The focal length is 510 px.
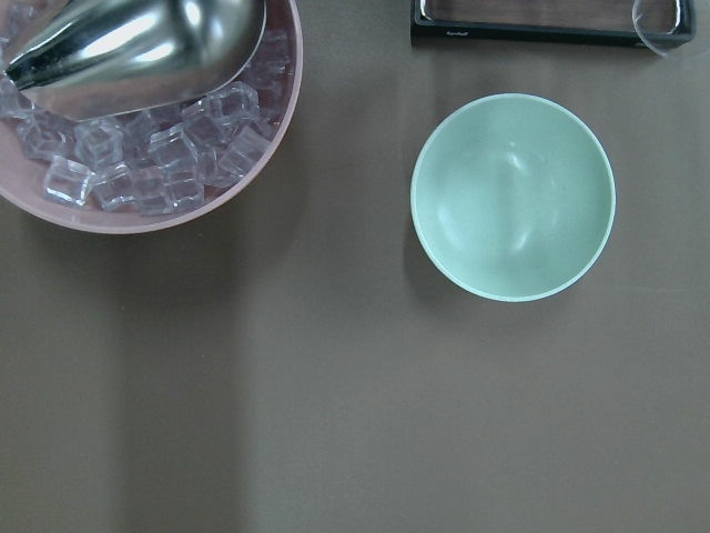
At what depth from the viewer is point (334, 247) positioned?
38.0cm

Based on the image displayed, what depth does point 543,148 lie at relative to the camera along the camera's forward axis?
36.2 cm

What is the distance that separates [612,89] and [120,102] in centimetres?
35.1

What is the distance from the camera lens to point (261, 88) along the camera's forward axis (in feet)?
1.04

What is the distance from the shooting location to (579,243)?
1.143 ft

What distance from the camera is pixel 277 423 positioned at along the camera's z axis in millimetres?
375

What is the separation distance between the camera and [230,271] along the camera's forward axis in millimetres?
375

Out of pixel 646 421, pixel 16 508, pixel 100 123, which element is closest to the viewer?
pixel 100 123

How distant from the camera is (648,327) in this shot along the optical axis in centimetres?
39.5

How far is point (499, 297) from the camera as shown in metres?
0.33

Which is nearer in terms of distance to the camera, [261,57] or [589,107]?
[261,57]

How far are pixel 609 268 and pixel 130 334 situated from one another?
1.184 ft

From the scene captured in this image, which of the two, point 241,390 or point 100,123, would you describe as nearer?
point 100,123

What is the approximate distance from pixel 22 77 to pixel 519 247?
0.33m

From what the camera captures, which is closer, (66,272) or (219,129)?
(219,129)

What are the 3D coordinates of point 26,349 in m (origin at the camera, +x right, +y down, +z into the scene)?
(-0.235, 0.060, 0.364)

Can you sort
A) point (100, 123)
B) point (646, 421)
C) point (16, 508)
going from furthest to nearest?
point (646, 421)
point (16, 508)
point (100, 123)

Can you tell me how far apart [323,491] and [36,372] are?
223mm

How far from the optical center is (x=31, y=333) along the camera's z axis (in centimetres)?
36.4

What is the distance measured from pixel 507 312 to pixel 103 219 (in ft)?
0.93

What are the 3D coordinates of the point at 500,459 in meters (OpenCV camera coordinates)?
(0.109, 0.146, 0.386)

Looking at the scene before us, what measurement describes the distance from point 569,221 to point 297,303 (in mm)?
202

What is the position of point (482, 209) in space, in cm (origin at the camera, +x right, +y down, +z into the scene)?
(9.3, -4.1, 37.9)
